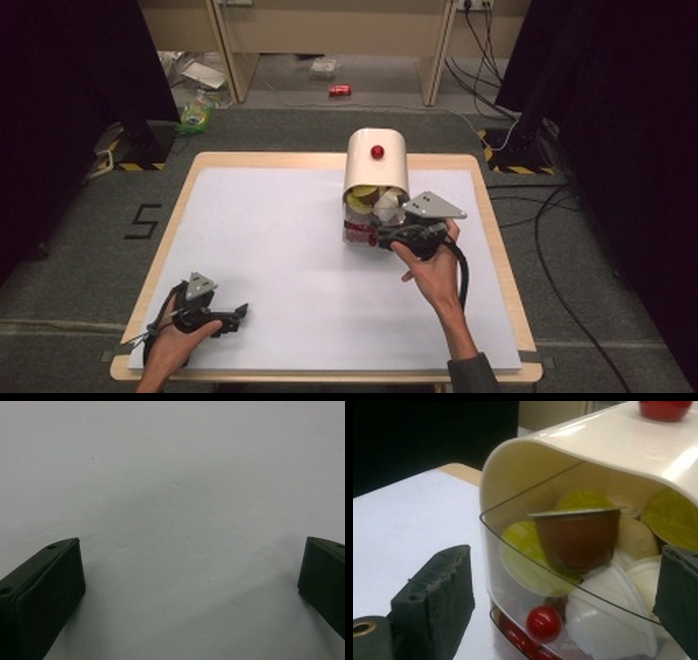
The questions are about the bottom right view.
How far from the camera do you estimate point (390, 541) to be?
0.40 meters

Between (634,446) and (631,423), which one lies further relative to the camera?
(631,423)

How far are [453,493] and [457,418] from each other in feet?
2.19

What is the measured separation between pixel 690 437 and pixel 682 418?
2.6 centimetres

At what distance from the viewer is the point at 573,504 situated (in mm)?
198

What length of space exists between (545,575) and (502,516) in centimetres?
4.6

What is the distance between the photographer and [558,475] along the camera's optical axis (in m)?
0.20

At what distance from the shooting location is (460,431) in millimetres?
1108

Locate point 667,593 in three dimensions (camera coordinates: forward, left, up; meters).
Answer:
(0.087, -0.043, -0.019)

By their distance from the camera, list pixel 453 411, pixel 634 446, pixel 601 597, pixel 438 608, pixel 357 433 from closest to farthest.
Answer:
pixel 438 608 < pixel 634 446 < pixel 601 597 < pixel 357 433 < pixel 453 411

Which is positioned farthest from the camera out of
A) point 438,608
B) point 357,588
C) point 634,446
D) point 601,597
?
point 357,588

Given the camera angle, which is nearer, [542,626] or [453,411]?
[542,626]

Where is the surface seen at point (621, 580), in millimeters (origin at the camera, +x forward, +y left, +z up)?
(146, -48, -25)

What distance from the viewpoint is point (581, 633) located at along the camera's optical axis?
145 millimetres

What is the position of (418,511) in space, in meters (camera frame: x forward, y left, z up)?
(0.463, 0.164, 0.029)

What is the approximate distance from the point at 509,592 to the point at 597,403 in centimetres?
144.1

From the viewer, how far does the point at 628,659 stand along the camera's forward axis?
0.14m

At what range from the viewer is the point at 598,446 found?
0.12m

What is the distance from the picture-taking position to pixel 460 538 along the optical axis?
0.41 metres

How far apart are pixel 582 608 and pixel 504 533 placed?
0.07 metres

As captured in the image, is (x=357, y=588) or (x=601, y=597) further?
(x=357, y=588)

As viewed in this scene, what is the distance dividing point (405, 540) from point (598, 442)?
346 mm

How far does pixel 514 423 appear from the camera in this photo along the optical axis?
1347mm
